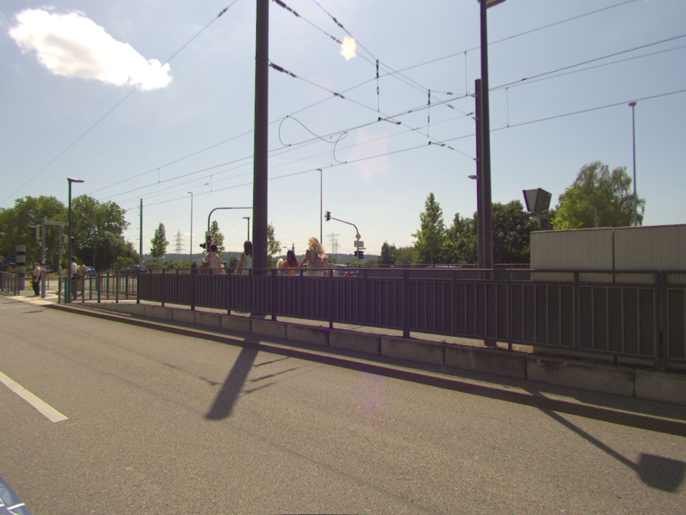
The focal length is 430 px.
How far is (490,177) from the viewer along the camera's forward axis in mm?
5612

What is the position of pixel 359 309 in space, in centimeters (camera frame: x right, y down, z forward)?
(25, 78, 666)

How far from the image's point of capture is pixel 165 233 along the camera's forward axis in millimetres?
68385

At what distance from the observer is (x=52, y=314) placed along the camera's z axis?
13.4 meters

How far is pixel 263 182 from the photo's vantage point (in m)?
8.79

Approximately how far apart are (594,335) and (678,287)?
2.82 feet

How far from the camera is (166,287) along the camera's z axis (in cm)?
1048

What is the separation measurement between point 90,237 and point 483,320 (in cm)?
8677

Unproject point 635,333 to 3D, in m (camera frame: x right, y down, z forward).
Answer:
(2.91, 0.74, 4.43)

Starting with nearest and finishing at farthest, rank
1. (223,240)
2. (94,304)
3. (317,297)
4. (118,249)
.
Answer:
(317,297), (94,304), (223,240), (118,249)

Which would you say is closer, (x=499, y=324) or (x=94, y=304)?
(x=499, y=324)

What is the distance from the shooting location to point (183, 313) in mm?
9703

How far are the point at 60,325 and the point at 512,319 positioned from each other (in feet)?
35.8

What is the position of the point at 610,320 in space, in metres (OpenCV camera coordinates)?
(2.75, 0.64, 4.57)

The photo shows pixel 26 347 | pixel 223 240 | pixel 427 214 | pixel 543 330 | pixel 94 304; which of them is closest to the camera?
pixel 543 330

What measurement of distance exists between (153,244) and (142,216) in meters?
6.04

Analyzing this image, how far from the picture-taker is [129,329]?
9669 mm

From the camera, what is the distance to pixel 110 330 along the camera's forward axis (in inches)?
381

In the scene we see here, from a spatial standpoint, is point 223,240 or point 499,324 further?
point 223,240

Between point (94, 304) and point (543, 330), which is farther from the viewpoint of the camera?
point (94, 304)

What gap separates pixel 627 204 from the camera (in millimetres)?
52257

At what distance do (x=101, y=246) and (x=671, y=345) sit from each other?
83545 millimetres

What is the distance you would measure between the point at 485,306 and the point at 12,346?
8558 mm
